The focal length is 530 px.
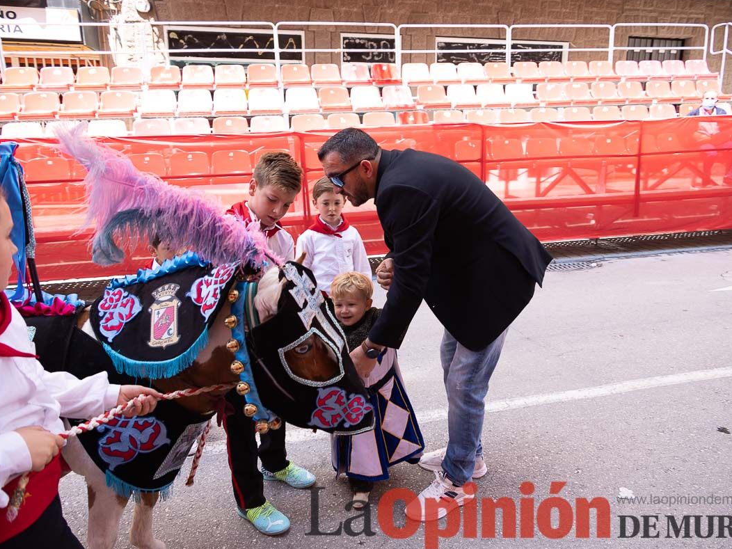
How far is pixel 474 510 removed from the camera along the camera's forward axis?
2.60m

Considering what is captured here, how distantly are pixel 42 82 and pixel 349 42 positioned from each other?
7763 mm

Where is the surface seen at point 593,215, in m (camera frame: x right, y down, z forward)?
(3.22, -0.84, 7.49)

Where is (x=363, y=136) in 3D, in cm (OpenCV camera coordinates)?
(-1, -58, 223)

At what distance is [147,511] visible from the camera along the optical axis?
219 centimetres

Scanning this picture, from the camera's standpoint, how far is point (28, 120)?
1010 centimetres

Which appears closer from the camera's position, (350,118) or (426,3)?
(350,118)

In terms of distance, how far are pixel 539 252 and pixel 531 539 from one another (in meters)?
1.30

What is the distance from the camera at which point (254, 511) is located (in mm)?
2488

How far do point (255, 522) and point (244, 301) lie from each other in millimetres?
1371

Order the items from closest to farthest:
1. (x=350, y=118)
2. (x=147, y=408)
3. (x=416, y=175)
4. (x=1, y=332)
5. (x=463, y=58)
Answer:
(x=1, y=332), (x=147, y=408), (x=416, y=175), (x=350, y=118), (x=463, y=58)

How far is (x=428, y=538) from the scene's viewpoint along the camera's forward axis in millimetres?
2425

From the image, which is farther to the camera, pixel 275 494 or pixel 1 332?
pixel 275 494

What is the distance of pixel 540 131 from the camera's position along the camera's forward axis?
7.27 m

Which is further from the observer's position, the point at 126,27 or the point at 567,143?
the point at 126,27

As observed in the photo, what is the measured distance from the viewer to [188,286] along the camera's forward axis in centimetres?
169

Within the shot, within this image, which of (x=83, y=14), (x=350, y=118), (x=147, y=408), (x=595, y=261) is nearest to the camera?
(x=147, y=408)

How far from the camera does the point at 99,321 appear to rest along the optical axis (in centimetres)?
175

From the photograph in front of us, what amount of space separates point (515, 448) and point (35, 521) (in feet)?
8.06

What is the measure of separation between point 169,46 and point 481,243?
1403 centimetres

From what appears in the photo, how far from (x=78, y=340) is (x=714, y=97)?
13.3 m

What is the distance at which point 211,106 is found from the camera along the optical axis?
1100 cm

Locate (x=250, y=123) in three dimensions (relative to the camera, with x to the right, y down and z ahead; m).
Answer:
(-2.24, -2.95, 10.47)
